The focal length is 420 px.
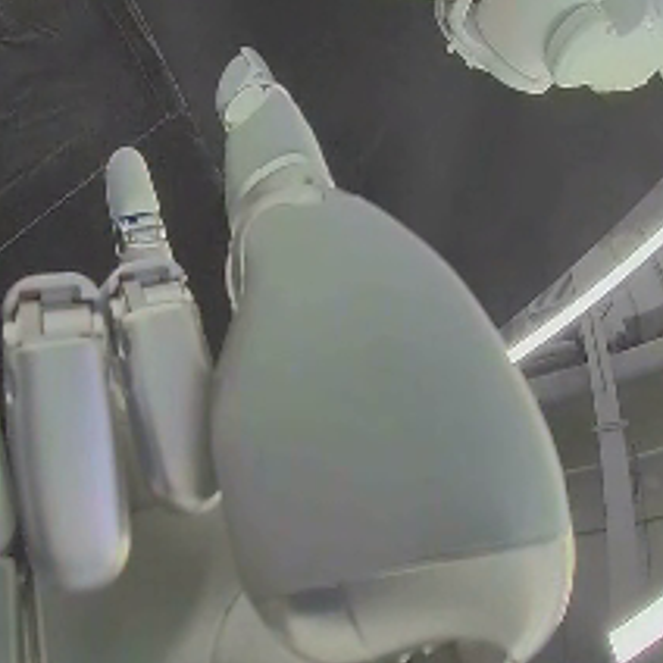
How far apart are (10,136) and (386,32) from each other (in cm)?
87.2

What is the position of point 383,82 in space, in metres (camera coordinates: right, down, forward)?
(0.146, -0.498, 0.995)

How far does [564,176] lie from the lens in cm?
113.8

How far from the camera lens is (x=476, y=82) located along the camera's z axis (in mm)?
998

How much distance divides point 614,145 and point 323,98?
2.978 ft

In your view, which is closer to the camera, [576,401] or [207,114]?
[207,114]

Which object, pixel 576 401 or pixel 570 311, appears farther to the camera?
pixel 576 401

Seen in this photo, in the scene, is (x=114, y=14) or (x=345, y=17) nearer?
(x=114, y=14)

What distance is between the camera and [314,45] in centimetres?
93.8

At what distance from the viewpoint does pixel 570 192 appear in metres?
1.160

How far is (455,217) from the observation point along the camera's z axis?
1.168m

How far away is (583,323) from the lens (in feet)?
9.237

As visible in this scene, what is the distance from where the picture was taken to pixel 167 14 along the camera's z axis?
2.547ft

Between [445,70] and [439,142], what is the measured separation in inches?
6.09

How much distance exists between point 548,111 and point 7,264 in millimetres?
1335

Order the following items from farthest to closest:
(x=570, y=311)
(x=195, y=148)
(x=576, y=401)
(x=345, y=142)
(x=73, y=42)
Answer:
(x=576, y=401) > (x=570, y=311) > (x=345, y=142) > (x=195, y=148) > (x=73, y=42)

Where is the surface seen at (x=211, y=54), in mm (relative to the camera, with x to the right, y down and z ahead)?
(-273, -520, 867)

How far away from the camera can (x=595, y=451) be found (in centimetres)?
246.7

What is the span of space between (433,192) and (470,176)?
0.114 m

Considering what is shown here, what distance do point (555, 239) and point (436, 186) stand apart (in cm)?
43.2

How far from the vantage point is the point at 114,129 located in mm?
714

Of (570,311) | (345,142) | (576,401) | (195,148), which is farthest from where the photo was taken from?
(576,401)

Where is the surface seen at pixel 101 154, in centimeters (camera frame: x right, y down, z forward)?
(-44.3, -26.8, 70.0)
